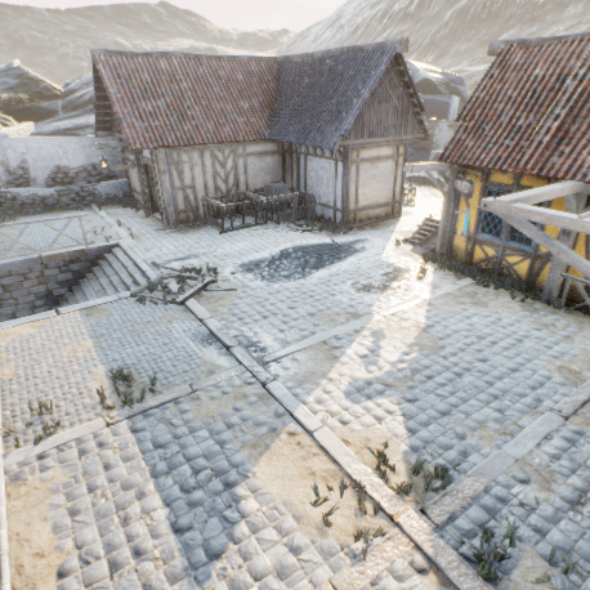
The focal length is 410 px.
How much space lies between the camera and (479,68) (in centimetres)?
5408

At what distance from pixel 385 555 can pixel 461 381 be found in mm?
3651

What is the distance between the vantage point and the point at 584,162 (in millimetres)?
8683

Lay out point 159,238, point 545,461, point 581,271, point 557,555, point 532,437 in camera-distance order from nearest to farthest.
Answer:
point 557,555 < point 545,461 < point 532,437 < point 581,271 < point 159,238

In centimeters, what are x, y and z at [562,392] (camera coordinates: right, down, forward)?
(465, 169, 696)

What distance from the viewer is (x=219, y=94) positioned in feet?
55.2

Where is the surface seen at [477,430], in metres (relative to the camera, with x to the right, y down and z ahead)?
(2.82, 2.10, 6.22)

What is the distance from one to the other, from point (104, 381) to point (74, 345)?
170 centimetres

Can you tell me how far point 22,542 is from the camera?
4.88m

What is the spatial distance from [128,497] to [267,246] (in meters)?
9.76

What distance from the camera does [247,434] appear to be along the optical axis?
20.7ft

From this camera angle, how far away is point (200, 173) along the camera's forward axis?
16.1m

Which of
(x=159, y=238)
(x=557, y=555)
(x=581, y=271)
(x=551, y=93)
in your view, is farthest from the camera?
(x=159, y=238)

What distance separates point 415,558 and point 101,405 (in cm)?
541

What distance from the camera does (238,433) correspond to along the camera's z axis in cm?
634

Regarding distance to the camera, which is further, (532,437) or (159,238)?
(159,238)

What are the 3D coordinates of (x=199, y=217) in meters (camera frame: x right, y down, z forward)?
(-3.78, -3.09, 16.61)

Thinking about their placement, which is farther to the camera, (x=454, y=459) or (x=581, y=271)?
(x=581, y=271)

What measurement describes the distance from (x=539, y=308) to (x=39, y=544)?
10.4 meters

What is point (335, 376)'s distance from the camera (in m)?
7.54

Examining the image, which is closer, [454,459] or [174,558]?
[174,558]

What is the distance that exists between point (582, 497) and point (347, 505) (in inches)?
120

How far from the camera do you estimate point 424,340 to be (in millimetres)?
8551
